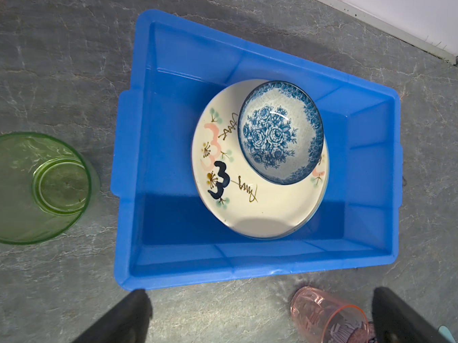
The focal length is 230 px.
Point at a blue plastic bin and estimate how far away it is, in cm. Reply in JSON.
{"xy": [176, 247], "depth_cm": 29.5}
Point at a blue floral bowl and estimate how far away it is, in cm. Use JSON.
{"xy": [280, 120], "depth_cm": 31.7}
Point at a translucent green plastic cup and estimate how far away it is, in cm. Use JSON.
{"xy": [39, 182], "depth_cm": 25.2}
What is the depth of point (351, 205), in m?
0.409
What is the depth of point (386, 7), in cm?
47.4
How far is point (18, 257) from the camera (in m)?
0.247
